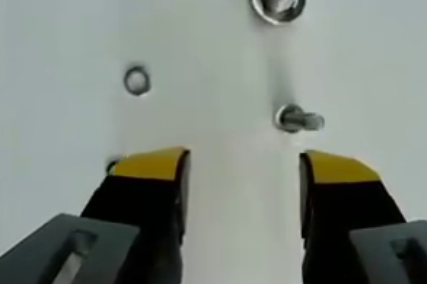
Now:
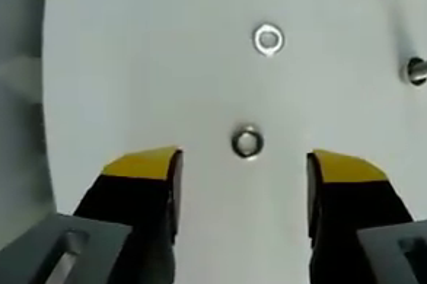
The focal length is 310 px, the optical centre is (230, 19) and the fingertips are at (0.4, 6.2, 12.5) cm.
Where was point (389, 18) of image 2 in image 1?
[267, 61]
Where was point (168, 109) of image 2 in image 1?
[55, 140]
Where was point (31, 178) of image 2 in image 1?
out of view
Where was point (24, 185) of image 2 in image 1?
out of view
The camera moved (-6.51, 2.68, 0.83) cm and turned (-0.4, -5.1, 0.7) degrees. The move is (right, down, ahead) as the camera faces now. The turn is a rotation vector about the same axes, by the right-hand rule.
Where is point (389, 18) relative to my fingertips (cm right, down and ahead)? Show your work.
In image 1: (267, 61)
Lens distortion: too large to triangulate
Depth by eye ≈ 19.0 cm
Right of the camera ≈ 10.8 cm
Down from the camera ≈ -0.1 cm
From the fingertips = (right, down, depth) - fingertips = (10.8, -0.1, 19.0) - (0.4, 6.2, 12.5) = (10.4, -6.3, 6.5) cm
Between the fingers? no
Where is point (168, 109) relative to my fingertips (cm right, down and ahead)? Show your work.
In image 1: (55, 140)
Lens distortion: too large to triangulate
Depth by eye ≈ 17.8 cm
Right of the camera ≈ -3.7 cm
Down from the camera ≈ 5.4 cm
From the fingertips = (right, down, depth) - fingertips = (-3.7, 5.4, 17.8) - (0.4, 6.2, 12.5) = (-4.1, -0.8, 5.3) cm
Between the fingers? no
